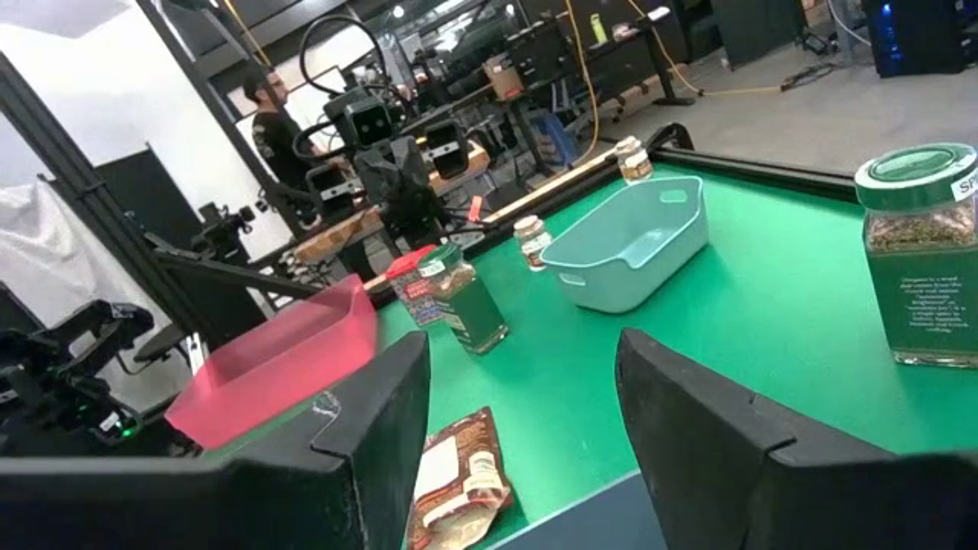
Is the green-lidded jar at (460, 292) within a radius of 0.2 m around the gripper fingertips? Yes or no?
no

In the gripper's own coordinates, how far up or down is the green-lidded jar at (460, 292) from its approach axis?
down by 0.129 m

